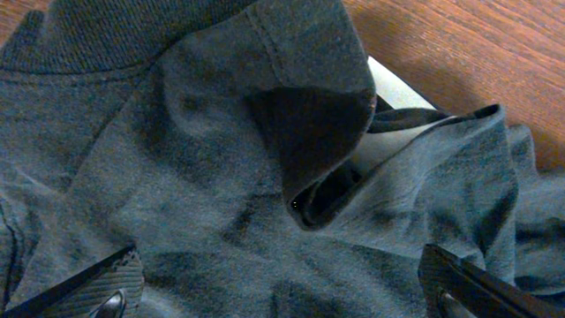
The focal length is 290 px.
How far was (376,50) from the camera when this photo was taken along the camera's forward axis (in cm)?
14.6

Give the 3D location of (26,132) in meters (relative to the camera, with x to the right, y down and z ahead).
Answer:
(-0.087, -0.009, 0.096)

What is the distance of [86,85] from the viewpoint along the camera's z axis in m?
0.097

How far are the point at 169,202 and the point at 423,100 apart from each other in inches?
5.25

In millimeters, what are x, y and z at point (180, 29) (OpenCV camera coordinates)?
(-37, -47, 104)

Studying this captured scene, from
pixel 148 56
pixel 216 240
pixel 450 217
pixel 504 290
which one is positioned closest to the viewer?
pixel 504 290

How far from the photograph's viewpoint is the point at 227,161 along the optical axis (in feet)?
0.380

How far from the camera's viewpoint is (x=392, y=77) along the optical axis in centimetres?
14.3

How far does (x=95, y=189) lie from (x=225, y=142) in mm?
51

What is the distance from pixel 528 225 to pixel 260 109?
0.184 meters

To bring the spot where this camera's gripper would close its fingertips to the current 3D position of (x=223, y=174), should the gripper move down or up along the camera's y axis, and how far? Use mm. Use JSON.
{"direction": "up", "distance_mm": 28}

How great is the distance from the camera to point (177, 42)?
10.4cm

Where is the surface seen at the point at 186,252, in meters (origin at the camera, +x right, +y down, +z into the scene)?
(-0.042, 0.040, 0.124)

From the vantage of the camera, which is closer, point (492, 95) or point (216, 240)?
point (216, 240)

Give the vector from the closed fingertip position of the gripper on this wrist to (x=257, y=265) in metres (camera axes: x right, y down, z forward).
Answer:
(-0.011, 0.015, 0.037)

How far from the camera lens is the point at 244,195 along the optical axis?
0.122 meters

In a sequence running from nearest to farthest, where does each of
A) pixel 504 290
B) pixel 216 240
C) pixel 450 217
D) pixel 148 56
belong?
pixel 504 290, pixel 148 56, pixel 216 240, pixel 450 217

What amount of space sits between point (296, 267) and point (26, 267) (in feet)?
0.364

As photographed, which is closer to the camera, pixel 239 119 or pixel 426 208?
pixel 239 119

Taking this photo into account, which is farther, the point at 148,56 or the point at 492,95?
the point at 492,95

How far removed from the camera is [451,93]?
0.527 ft

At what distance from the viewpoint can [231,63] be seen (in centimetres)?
11.0

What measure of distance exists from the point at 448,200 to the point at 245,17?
0.424ft

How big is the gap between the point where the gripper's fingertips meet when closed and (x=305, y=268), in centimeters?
4.7

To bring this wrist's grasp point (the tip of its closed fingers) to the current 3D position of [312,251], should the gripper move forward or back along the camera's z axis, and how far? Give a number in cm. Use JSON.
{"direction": "forward", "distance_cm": 4.1}

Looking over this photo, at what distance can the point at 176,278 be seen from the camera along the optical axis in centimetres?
12.4

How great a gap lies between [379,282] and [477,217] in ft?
0.208
